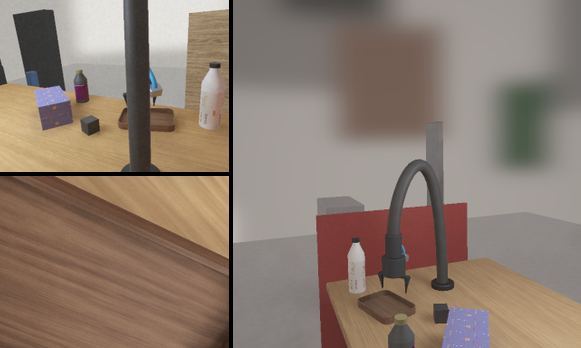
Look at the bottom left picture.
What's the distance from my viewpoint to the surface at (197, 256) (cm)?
12.5
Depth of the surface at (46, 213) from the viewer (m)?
0.136
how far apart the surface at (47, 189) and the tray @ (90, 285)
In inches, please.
2.6
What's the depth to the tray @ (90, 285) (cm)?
15.6
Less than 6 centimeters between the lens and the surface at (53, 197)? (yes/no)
no
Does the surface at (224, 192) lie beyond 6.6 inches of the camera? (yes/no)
no
